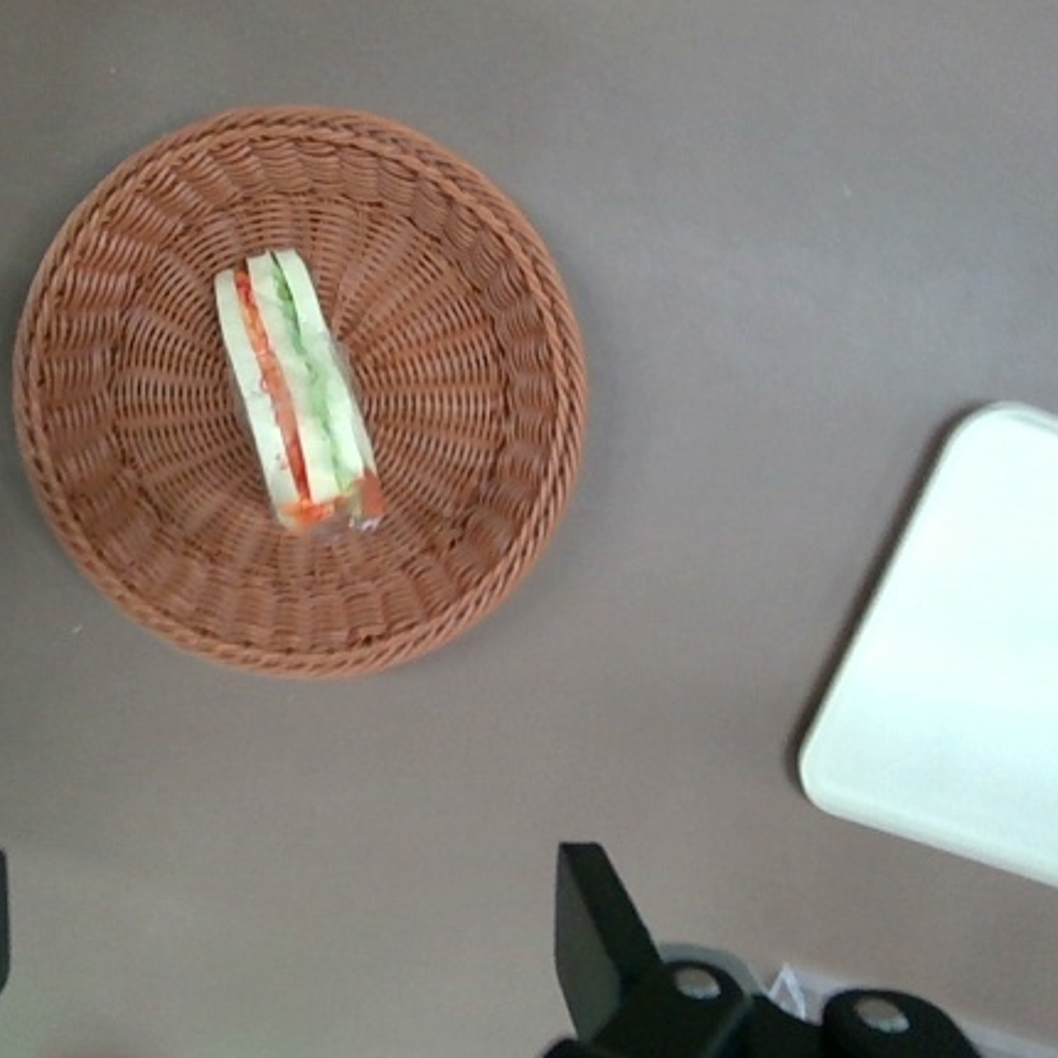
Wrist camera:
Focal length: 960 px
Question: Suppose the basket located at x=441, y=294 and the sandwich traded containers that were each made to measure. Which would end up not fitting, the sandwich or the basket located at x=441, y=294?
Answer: The basket.

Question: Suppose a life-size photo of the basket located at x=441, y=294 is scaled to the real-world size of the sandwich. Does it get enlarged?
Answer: No.

